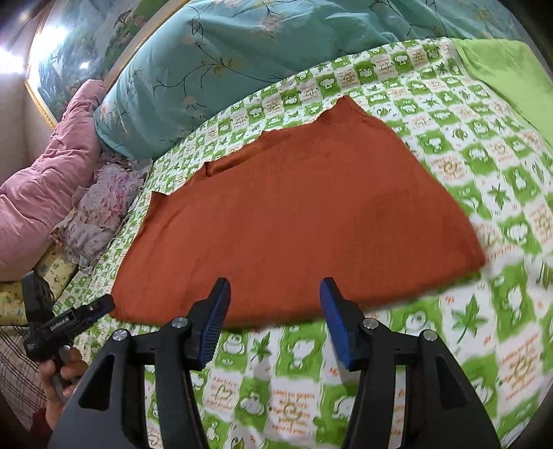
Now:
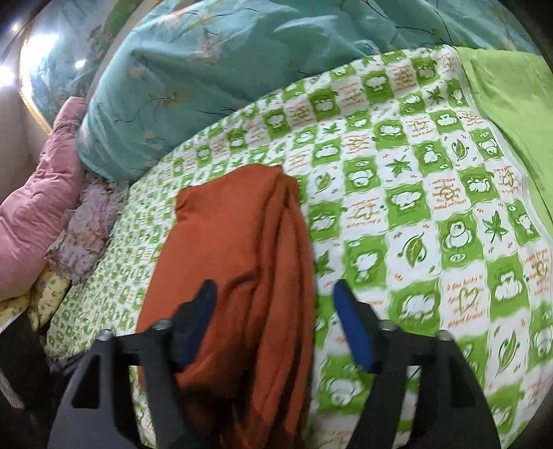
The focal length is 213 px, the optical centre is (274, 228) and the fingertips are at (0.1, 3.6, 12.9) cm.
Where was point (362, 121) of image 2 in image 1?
[394, 84]
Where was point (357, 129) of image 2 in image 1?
[393, 87]
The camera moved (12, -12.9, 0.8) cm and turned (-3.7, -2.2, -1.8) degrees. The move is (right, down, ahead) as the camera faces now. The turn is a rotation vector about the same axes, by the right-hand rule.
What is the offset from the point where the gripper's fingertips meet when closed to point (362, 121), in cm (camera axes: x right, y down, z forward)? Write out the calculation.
In image 1: (394, 84)
Lens distortion: too large to triangulate
Depth by eye ≈ 23.2 cm
Right of the camera ≈ 11.2 cm
Down from the camera ≈ -13.7 cm
From the fingertips = (right, down, depth) - fingertips = (11.2, -13.7, 23.2) - (0.1, 3.6, 12.9) = (11.1, -17.3, 10.3) cm
If I closed now, would that point be between the fingertips? no
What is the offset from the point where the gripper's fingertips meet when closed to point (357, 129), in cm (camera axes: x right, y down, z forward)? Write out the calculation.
In image 1: (393, 87)
Lens distortion: too large to triangulate
Depth by eye ≈ 23.1 cm
Right of the camera ≈ 10.4 cm
Down from the camera ≈ -12.4 cm
From the fingertips = (right, down, depth) - fingertips = (10.4, -12.4, 23.1) - (0.1, 3.6, 12.9) = (10.3, -16.0, 10.2) cm
If I closed now, would that point be between the fingertips? no
